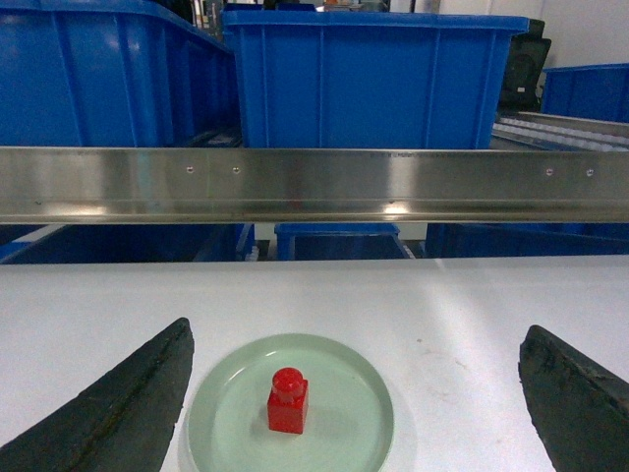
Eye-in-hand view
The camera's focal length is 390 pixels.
Q1. How far does the camera sit from the red block at pixel (287, 404)?
(a) 12.9 inches (b) 21.6 inches
A1. (a)

Q2. Is point (397, 97) or point (445, 455) the nearer one?
(a) point (397, 97) (b) point (445, 455)
A2. (b)

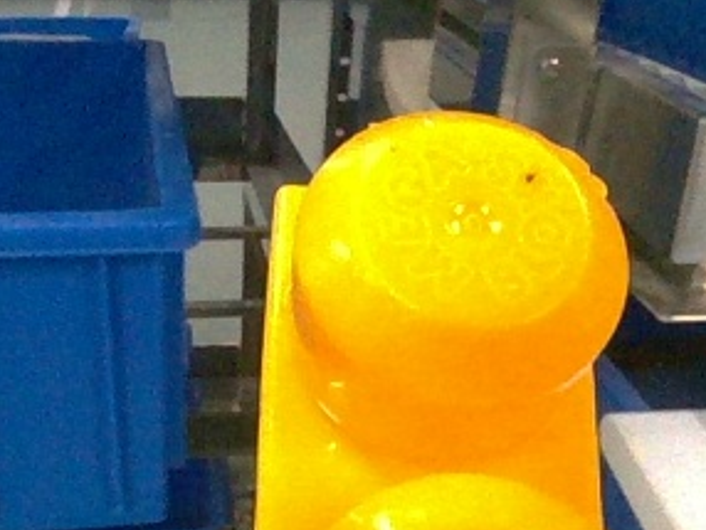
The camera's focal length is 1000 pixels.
Q3. How far does the camera sit from the yellow block at pixel (452, 518)?
(a) 5.5 inches (b) 24.2 inches (c) 11.5 inches (d) 2.6 inches
A3. (d)

Q4. Is point (248, 129) or point (559, 89) the nearer one?
(a) point (559, 89) (b) point (248, 129)
A4. (a)

